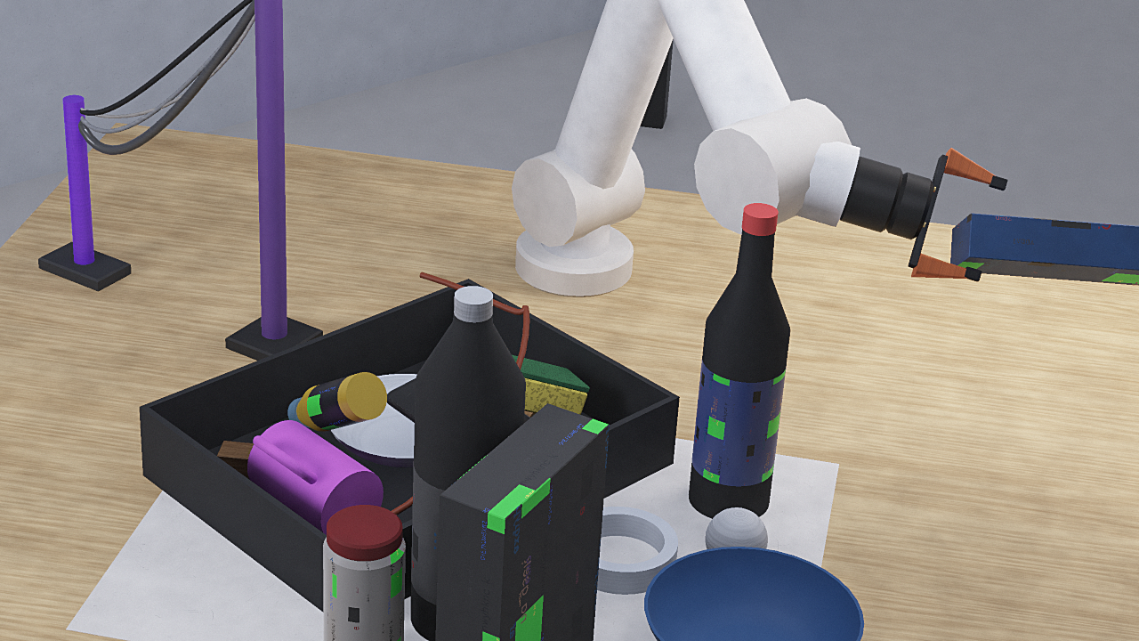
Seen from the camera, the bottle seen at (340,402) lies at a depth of 1.85 meters.
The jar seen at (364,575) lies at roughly 1.58 meters from the camera.
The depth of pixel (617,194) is 2.23 meters.
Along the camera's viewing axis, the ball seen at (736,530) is 1.79 meters out.
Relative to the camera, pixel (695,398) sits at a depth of 2.08 meters.
